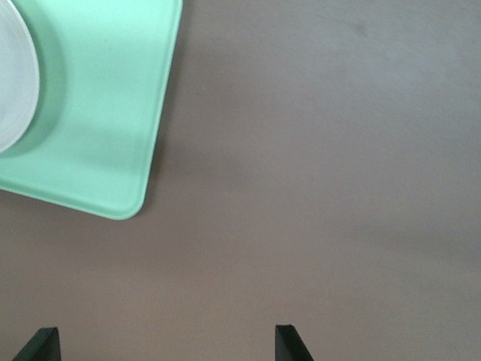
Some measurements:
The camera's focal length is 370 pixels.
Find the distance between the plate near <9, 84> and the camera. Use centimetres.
38.5 centimetres
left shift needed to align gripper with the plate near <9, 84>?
yes
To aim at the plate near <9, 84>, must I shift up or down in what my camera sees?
up
